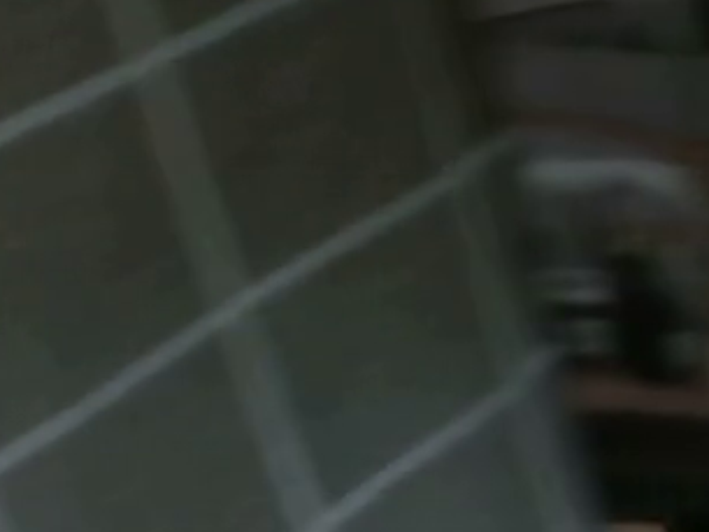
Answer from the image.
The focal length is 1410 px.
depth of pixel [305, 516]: 0.274 m
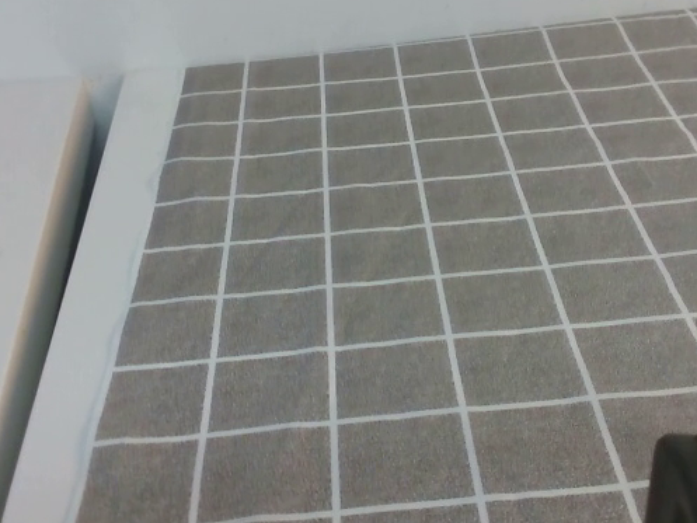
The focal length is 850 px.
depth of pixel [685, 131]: 0.460 m
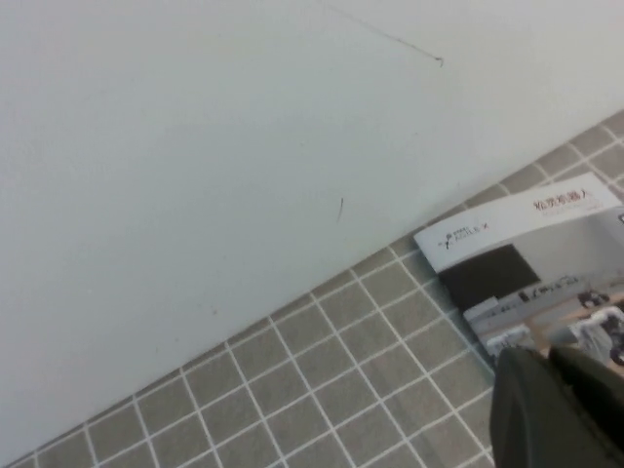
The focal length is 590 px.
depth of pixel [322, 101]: 0.462 m
